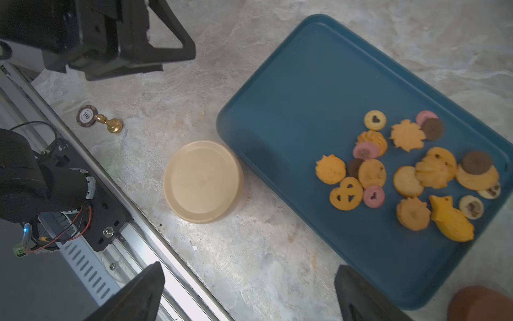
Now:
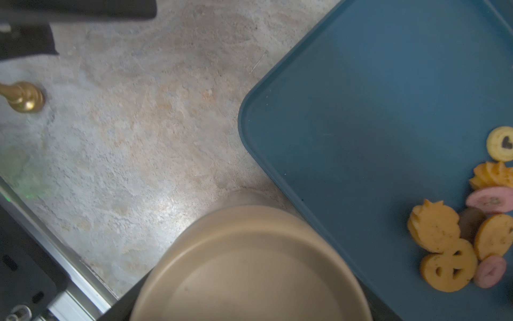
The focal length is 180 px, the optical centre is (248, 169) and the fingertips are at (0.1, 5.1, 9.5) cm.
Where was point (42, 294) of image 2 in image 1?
[118, 222]
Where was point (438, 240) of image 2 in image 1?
[331, 176]
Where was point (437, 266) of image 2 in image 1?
[337, 194]
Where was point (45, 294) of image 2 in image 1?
[119, 222]
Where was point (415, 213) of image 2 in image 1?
[317, 163]
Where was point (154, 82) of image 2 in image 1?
[174, 111]
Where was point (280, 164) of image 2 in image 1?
[241, 146]
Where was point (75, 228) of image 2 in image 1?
[134, 189]
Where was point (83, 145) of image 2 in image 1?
[139, 146]
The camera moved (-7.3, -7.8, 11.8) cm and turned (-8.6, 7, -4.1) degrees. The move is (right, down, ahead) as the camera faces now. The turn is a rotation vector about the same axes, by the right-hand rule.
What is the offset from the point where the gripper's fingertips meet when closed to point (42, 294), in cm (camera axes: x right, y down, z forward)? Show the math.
In image 1: (118, 222)
Lens distortion: small
Corrected for the turn = (118, 222) rotated by (8.6, -7, 4.1) degrees = (83, 187)
Parallax in y = 187 - 294 = -107 px
Pixels from centre = 187 - 169 = 18 px
Depth = (focal length * move down - pixels from centre * move ahead) / parallax = (180 * (-7.8) - 18 * 11.8) / (-107) = (-1404 - 212.4) / (-107) = -1616.4 / (-107) = 15.1 cm
Right of the camera: about -17.4 cm
Down from the camera: about 9.8 cm
From the fingertips = (right, down, depth) - fingertips = (-17.4, 9.8, 15.1) - (0.1, 5.1, 9.5) = (-17.5, 4.7, 5.6) cm
If I closed now, would that point be between the fingertips? no
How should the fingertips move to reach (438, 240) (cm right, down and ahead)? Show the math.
In image 1: (331, 176)
Lens distortion: small
Corrected for the turn = (331, 176) rotated by (8.6, -7, 4.1) degrees = (306, 154)
Parallax in x = 306 - 438 = -132 px
Pixels from centre = 306 - 248 = 58 px
Depth = (focal length * move right - pixels from centre * move ahead) / parallax = (180 * (-7.3) - 58 * 11.8) / (-132) = (-1314 - 684.4) / (-132) = -1998.4 / (-132) = 15.1 cm
Right of the camera: about 16.0 cm
Down from the camera: about 5.5 cm
From the fingertips = (right, down, depth) - fingertips = (16.0, 5.5, 15.1) - (0.1, 5.1, 9.5) = (15.9, 0.4, 5.6) cm
If I closed now, would that point be between the fingertips? no
